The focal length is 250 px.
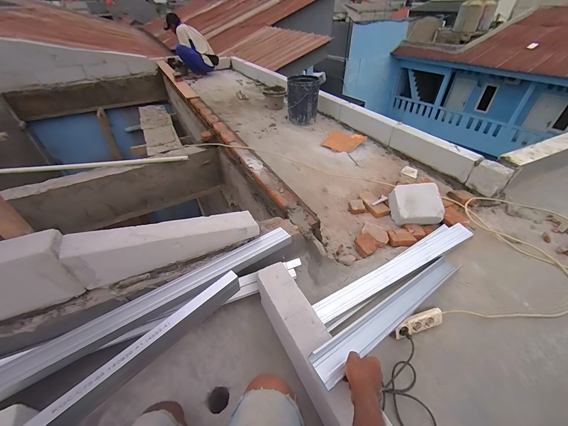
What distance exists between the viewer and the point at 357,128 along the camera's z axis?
2.165 m

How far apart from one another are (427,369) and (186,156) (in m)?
1.860

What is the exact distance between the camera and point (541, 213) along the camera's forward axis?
1287 millimetres

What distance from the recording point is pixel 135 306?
709 mm

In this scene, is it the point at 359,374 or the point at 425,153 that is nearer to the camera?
the point at 359,374

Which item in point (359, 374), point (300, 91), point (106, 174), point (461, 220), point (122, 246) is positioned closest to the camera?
point (359, 374)

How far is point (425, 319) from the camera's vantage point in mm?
858

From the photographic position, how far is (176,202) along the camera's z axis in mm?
2116

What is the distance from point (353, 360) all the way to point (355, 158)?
1.454 m

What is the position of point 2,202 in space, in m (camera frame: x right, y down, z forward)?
(-0.743, -0.028, 0.651)

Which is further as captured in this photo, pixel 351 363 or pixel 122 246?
pixel 122 246

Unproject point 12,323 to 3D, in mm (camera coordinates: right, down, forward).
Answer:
(-779, 318, 709)

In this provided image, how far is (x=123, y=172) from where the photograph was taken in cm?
176.5

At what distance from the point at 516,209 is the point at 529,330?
0.731m

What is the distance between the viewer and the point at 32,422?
48.5 centimetres

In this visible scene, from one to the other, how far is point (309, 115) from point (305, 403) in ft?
6.714

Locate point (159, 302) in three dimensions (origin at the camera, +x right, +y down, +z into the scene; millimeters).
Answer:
(-364, 262, 723)

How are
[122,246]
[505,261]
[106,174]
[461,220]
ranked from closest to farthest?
[122,246] → [505,261] → [461,220] → [106,174]

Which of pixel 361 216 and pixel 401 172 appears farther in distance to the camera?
pixel 401 172

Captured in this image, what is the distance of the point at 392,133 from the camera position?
178.8 cm

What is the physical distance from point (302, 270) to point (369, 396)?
0.598 metres

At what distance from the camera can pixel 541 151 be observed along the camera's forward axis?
4.524 ft

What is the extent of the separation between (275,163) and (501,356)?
4.757 ft
